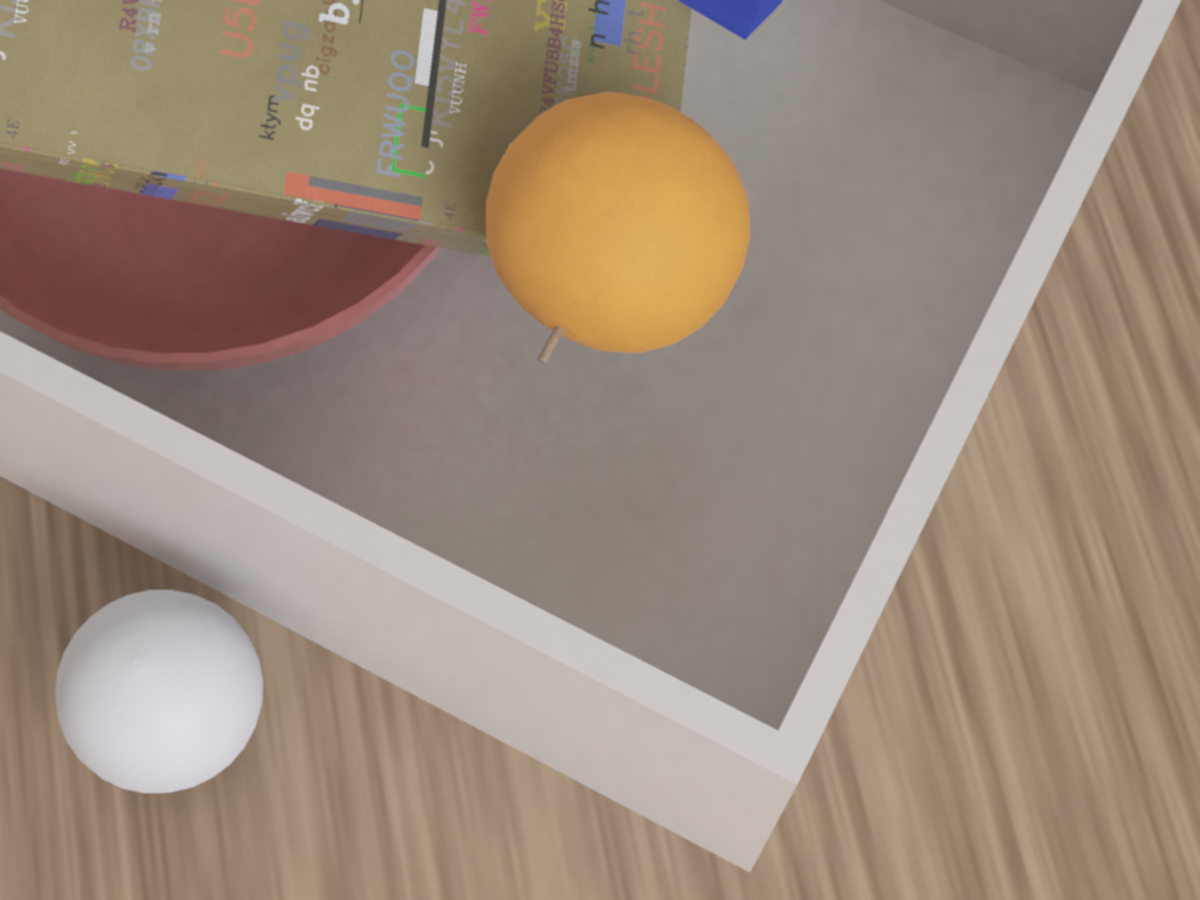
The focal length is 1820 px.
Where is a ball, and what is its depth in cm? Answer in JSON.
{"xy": [159, 691], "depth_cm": 48.4}
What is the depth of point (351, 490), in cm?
56.2
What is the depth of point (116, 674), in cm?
48.4
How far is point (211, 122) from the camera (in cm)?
47.8
